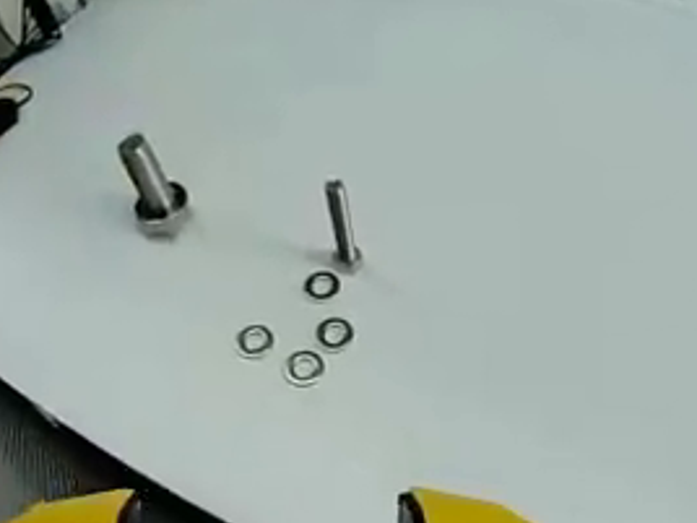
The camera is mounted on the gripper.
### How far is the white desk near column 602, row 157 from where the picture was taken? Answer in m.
0.342 meters

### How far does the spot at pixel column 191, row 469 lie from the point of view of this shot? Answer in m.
0.242 meters

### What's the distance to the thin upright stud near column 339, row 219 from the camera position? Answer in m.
0.279 meters

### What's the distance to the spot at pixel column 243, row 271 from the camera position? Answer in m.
0.312 meters

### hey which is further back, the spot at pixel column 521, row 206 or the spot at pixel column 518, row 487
the spot at pixel column 521, row 206

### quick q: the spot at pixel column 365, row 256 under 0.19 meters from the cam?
no

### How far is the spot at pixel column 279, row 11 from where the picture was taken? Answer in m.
0.508 meters

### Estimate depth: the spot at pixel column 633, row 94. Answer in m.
0.380 meters

